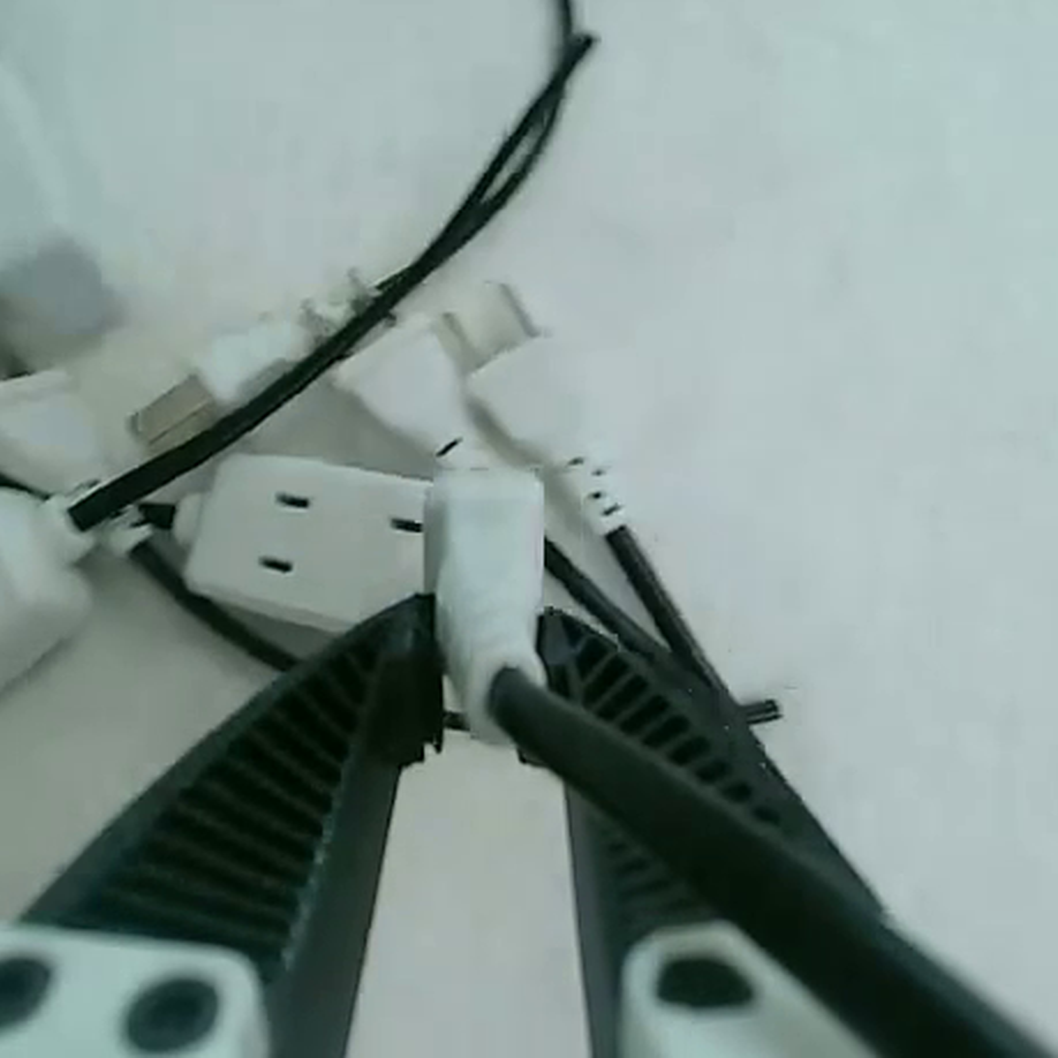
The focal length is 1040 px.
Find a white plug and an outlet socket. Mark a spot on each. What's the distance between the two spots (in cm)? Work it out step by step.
White plug: pixel (487, 556), depth ≈ 12.6 cm
Outlet socket: pixel (305, 542), depth ≈ 18.1 cm
Offset in the image plane ≈ 3.4 cm
Depth offset = 18.1 - 12.6 = 5.5 cm
Total distance = √(offset in the image plane² + depth offset²) = √(3.4² + 5.5²) = 6.5 cm
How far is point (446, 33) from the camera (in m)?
0.227
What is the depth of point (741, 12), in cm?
22.4
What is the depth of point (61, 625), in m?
0.188
